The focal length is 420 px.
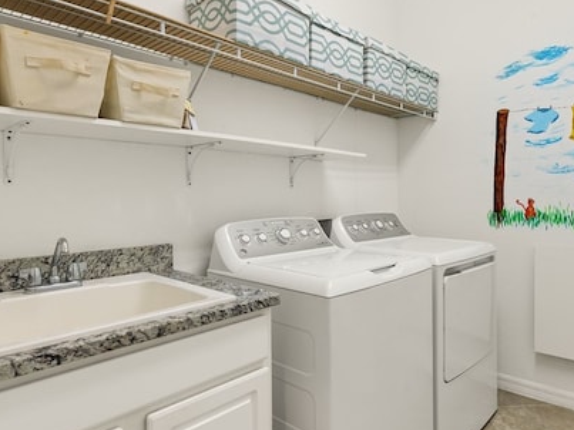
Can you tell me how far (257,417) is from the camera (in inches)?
49.1

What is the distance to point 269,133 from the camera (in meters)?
2.15

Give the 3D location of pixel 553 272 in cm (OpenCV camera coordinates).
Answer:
(152, 33, 228)

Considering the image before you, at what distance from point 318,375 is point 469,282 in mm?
987

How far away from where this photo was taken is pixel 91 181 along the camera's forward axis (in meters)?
1.57

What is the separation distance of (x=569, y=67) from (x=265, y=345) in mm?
2282

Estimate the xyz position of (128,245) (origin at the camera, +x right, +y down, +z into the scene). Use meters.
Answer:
(-0.60, 0.12, 1.65)

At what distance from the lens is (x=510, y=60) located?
8.10 feet

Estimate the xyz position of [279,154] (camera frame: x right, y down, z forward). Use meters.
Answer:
(-0.03, -0.32, 2.19)

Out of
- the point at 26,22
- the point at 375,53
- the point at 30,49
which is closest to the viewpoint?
the point at 30,49

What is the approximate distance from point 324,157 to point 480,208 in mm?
1141

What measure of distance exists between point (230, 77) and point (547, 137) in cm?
183

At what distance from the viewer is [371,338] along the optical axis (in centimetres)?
145

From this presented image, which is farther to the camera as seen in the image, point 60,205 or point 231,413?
point 60,205

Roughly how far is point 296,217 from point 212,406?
1.20m

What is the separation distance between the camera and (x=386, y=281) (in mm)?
1505

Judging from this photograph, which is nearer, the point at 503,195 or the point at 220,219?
the point at 220,219

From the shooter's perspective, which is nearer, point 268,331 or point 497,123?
point 268,331

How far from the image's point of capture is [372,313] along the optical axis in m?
1.45

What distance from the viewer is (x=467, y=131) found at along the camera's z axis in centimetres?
266

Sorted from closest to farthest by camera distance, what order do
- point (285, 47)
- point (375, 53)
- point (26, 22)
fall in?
point (26, 22) < point (285, 47) < point (375, 53)

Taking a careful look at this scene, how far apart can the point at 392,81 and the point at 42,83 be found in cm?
179

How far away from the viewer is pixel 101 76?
4.02 feet
